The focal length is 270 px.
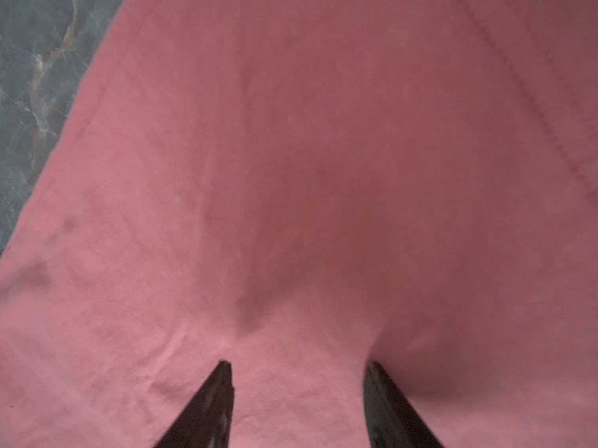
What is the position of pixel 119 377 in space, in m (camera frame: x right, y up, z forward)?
(-0.100, -0.080, 0.149)

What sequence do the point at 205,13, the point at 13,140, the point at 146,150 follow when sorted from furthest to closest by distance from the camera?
the point at 13,140 → the point at 146,150 → the point at 205,13

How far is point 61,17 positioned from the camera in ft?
0.38

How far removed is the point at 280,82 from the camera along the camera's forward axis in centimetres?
8.7

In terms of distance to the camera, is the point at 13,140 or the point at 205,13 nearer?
the point at 205,13

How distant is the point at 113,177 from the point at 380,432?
139mm

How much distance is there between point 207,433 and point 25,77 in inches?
6.88

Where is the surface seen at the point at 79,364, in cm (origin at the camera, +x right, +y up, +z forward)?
(-13.1, -7.9, 16.1)

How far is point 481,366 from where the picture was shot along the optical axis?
0.268 feet

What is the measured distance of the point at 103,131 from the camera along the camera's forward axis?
0.390 ft

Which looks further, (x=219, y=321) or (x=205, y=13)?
(x=219, y=321)

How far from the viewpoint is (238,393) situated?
121mm

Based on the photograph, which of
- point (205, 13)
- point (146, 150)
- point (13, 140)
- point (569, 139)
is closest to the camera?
point (569, 139)

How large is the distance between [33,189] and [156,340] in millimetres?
106

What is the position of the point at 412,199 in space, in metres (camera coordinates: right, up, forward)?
(0.034, 0.007, 0.079)

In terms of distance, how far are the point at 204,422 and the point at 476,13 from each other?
0.12 meters

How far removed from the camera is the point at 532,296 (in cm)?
7.3

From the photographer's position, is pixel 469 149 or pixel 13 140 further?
pixel 13 140

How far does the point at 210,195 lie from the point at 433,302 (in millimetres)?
86

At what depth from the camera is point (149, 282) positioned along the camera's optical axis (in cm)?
12.6

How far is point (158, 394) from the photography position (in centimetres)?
14.0

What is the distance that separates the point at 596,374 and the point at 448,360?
0.115 ft

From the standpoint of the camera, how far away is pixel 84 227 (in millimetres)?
136
